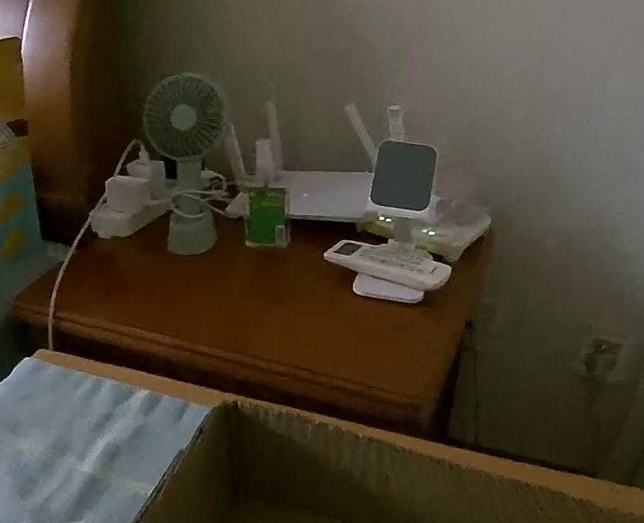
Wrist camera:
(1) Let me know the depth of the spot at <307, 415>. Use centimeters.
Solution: Approx. 27.5 cm
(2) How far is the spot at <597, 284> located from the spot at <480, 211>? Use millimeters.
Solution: Approx. 211 mm
